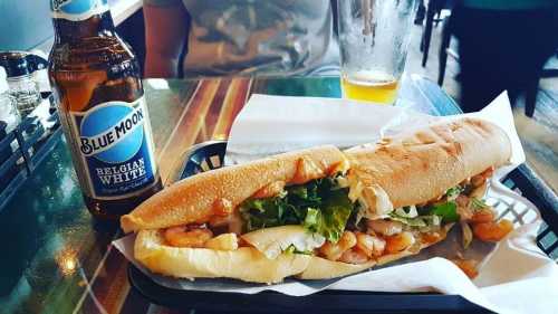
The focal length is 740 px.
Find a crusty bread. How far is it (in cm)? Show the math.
Pixel: (368, 165)
Edges: (137, 246), (509, 142)
Apparent size = sqrt((509 - 137)^2 + (246 - 142)^2) = 386 px
Real size: about 29.3 cm
Distance = focal length * real size / apparent size = 740 * 29.3 / 386 = 56.2 cm
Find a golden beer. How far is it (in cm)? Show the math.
Pixel: (369, 87)
Edges: (342, 84), (396, 89)
Apparent size = sqrt((396 - 342)^2 + (89 - 84)^2) = 54 px
Real size: about 5.5 cm
Distance = focal length * real size / apparent size = 740 * 5.5 / 54 = 75.4 cm
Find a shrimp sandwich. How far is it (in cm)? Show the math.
Pixel: (325, 206)
Edges: (134, 249), (506, 162)
Apparent size = sqrt((506 - 134)^2 + (249 - 162)^2) = 382 px
Real size: about 28.6 cm
Distance = focal length * real size / apparent size = 740 * 28.6 / 382 = 55.4 cm
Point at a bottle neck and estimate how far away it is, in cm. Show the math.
Pixel: (84, 28)
Edges: (55, 31), (113, 24)
Apparent size = sqrt((113 - 55)^2 + (31 - 24)^2) = 58 px
Real size: about 4.2 cm
Distance = focal length * real size / apparent size = 740 * 4.2 / 58 = 53.6 cm
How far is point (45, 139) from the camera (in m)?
0.689
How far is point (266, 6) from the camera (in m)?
0.983
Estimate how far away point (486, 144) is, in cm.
62.0
